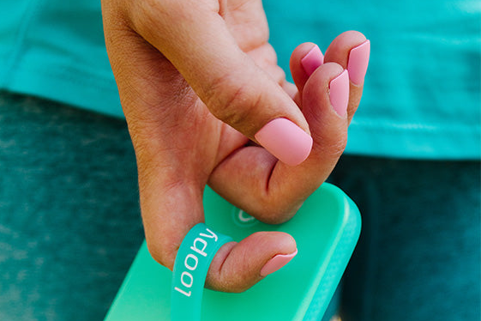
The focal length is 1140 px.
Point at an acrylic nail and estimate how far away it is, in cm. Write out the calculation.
Position in the image: (285, 141)
Edges: (261, 129), (309, 153)
Size in the image = √((309 - 261)² + (153 - 129)²) = 54 px
True size ≈ 1.5 cm
Depth = focal length · true size / size in the image = 1140 · 1.5 / 54 = 31.7 cm
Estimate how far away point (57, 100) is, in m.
0.392
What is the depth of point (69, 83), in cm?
38.8
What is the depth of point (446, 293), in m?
0.416
